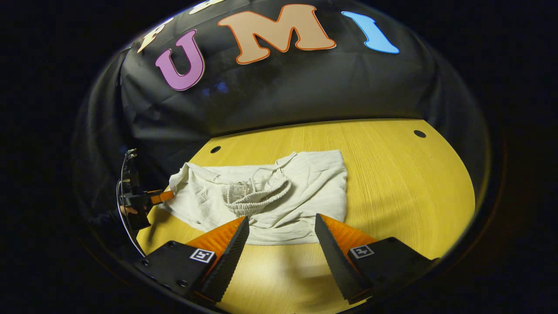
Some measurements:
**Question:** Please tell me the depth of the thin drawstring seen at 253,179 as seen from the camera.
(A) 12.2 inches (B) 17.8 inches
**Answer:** (A) 12.2 inches

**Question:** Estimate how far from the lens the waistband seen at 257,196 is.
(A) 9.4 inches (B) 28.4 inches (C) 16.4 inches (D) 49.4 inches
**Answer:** (A) 9.4 inches

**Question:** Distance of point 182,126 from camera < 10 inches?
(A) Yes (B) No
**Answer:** (B) No

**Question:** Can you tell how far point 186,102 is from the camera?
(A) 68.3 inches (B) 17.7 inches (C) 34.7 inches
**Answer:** (B) 17.7 inches

